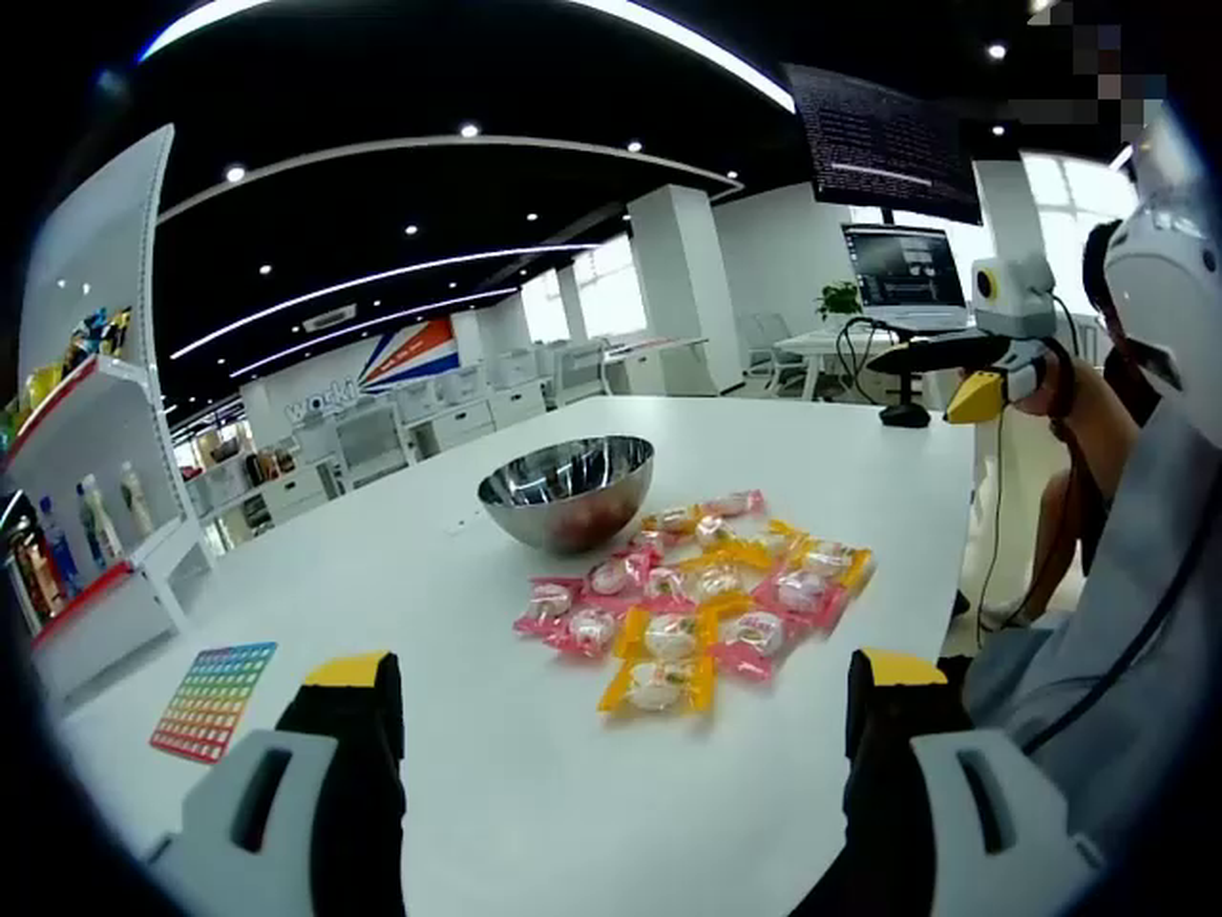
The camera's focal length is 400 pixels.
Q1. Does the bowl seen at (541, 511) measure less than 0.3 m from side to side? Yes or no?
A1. Yes.

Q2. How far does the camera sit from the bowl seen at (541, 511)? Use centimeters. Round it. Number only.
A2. 36

